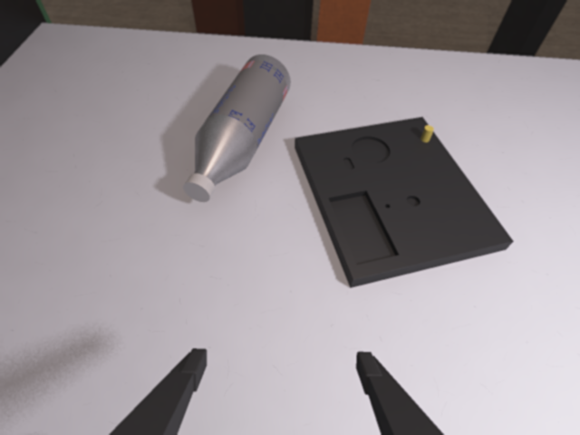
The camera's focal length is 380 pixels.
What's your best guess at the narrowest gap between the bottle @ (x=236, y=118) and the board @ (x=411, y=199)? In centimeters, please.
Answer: 3.4
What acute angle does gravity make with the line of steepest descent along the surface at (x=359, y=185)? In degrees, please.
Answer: 90
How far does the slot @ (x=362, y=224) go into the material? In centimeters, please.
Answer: 0.9
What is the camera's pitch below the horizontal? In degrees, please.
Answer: 54
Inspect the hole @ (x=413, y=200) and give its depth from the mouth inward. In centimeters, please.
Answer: 0.5
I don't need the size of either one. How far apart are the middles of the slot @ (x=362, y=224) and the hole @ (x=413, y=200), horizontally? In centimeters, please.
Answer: 6.9
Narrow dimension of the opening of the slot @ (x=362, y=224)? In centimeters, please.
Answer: 4.5
